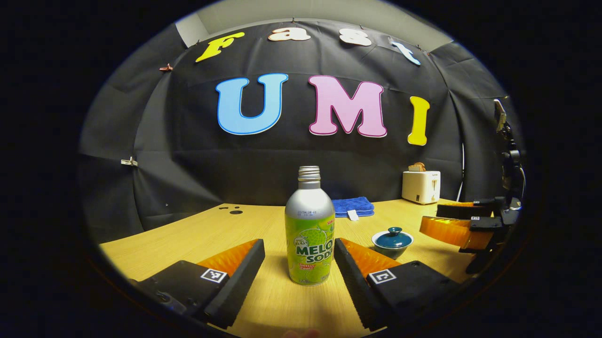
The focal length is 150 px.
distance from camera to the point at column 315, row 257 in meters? Approx. 0.15 m
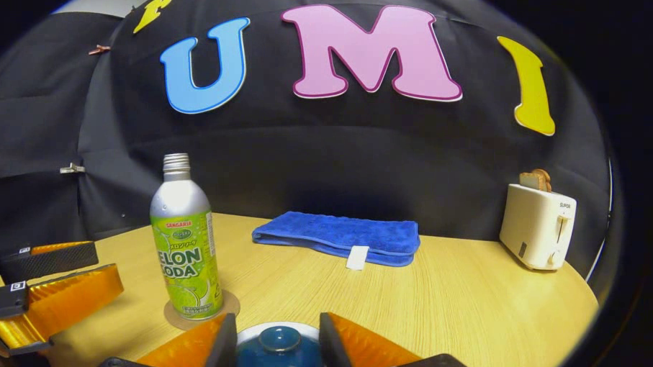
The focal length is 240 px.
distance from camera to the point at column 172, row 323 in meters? Approx. 0.16 m
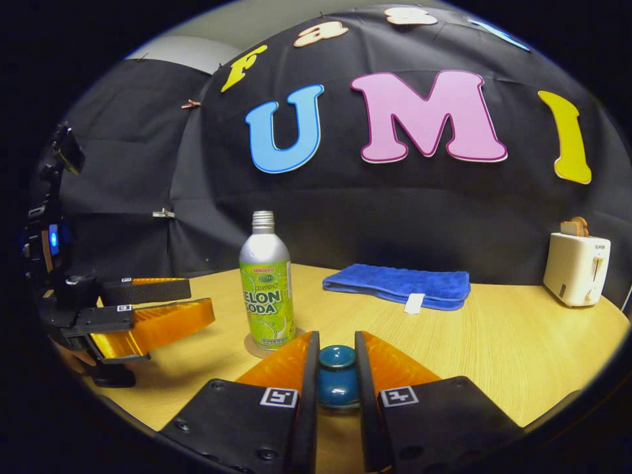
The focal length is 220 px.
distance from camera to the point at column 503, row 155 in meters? Approx. 0.30 m
